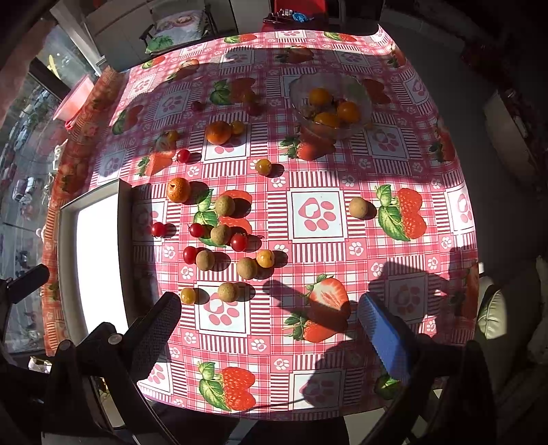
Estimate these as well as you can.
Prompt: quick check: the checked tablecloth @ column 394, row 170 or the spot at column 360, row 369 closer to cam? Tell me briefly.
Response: Going with the spot at column 360, row 369.

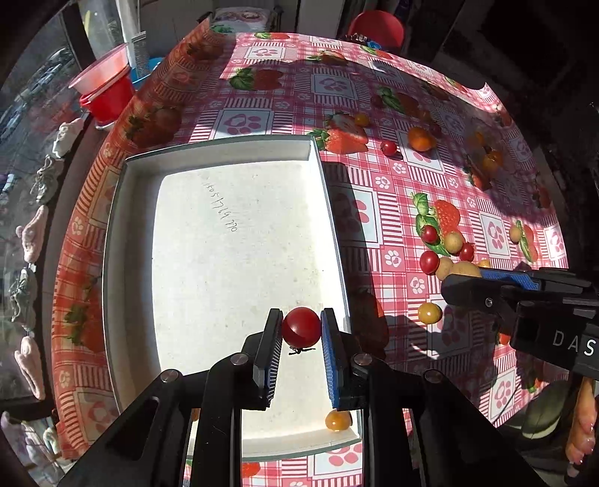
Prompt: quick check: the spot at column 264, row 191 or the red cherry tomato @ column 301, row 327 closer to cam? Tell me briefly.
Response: Going with the red cherry tomato @ column 301, row 327.

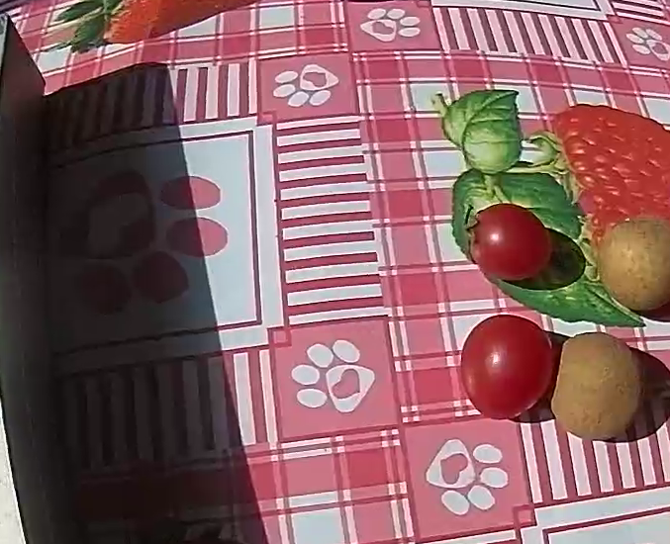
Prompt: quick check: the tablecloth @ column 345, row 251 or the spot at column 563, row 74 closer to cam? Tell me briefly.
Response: Going with the tablecloth @ column 345, row 251.

